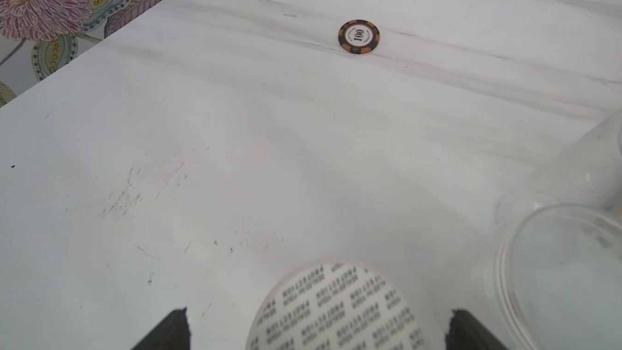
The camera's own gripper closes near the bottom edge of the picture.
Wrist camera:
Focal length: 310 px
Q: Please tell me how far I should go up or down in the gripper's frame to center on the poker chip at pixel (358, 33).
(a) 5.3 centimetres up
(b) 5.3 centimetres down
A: a
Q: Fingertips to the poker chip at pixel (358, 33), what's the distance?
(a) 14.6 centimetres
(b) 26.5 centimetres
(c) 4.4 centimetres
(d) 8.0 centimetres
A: b
